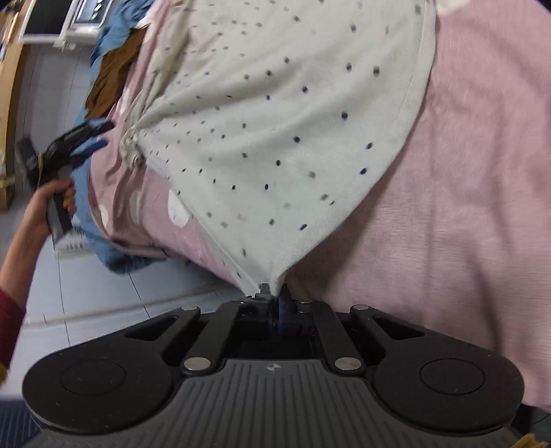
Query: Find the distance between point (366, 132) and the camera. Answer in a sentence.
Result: Point (366, 132) is at a depth of 5.7 in.
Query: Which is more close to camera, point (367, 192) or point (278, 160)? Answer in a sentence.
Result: Checking point (367, 192) against point (278, 160), the one with less depth is point (367, 192).
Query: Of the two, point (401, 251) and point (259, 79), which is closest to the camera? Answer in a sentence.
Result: Comparing point (401, 251) and point (259, 79), the smaller distance from the camera belongs to point (401, 251).
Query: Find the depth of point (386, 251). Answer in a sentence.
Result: The image puts point (386, 251) at a depth of 5.5 in.
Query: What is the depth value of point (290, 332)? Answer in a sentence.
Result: Relative to the camera, point (290, 332) sits at a depth of 3.5 in.
